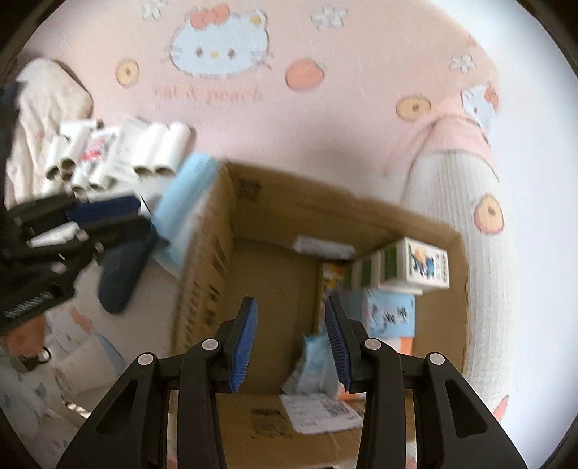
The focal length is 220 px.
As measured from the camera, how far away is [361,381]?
59mm

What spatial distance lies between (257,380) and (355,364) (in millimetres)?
247

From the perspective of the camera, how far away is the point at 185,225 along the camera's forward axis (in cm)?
30.2

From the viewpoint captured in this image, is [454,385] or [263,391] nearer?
[454,385]

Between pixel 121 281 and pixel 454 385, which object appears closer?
pixel 454 385

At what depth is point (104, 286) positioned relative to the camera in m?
0.235

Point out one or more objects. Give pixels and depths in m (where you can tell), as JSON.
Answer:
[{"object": "pale blue packet", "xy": [314, 364], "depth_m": 0.253}, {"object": "light-blue carton", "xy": [392, 316]}, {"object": "open cardboard box", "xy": [275, 223]}]

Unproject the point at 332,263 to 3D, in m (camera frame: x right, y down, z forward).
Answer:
(0.062, 0.025, 0.310)

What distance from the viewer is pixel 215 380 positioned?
2.43 inches

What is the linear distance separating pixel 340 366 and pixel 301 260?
0.243 meters

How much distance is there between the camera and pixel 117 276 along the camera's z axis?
245 mm

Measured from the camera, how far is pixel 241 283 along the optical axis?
0.289 m

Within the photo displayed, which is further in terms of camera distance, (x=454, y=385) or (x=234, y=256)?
(x=234, y=256)

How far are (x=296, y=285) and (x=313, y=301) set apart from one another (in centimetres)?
3.3

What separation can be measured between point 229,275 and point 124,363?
0.214 metres

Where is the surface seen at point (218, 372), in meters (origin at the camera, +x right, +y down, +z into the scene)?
(-0.024, 0.044, 0.065)

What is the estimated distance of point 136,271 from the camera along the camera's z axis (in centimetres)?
25.8

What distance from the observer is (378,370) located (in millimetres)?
57
